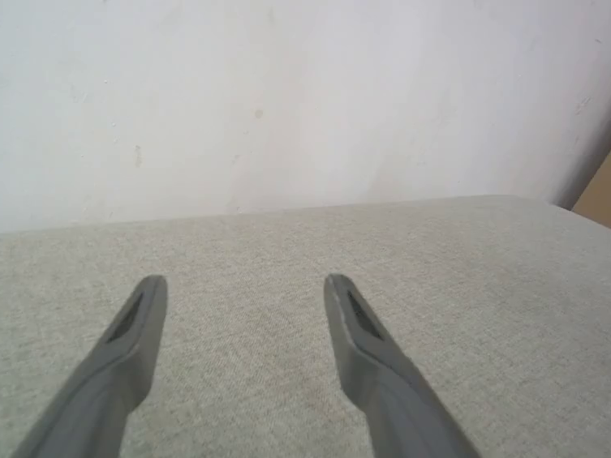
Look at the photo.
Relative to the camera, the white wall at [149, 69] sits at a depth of 336 mm.
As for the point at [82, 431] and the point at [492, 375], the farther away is the point at [492, 375].
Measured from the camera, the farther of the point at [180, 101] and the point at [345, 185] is the point at [345, 185].
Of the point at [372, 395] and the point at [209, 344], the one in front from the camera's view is the point at [372, 395].
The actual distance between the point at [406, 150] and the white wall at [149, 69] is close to 377 mm.
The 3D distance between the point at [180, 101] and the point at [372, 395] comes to 350 mm.
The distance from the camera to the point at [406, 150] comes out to 593 mm.
